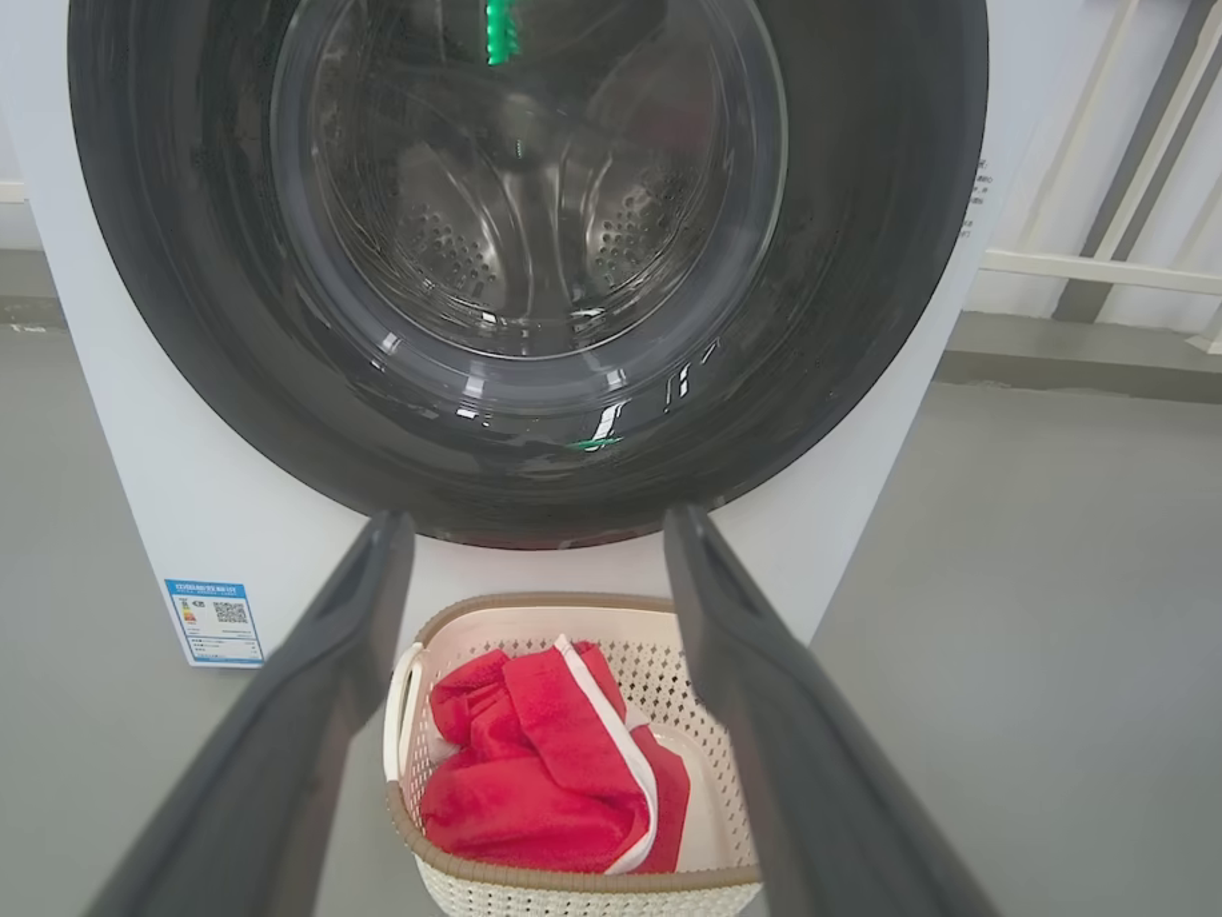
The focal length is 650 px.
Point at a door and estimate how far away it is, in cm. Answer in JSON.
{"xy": [858, 264], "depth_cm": 38.8}
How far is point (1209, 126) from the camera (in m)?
1.311
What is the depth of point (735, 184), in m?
0.409
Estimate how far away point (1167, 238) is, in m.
1.476
